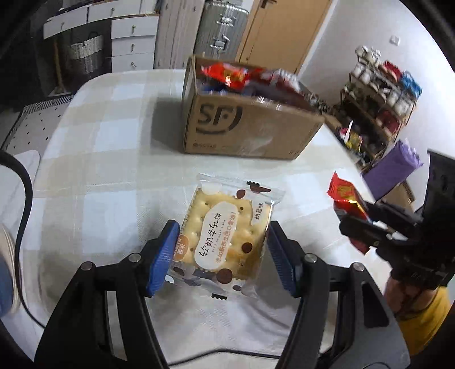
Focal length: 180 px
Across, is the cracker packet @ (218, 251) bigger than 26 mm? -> Yes.
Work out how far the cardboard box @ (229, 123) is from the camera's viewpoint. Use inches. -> 8.3
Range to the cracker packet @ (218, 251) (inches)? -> 4.2
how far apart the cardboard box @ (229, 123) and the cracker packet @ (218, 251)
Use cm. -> 15.7
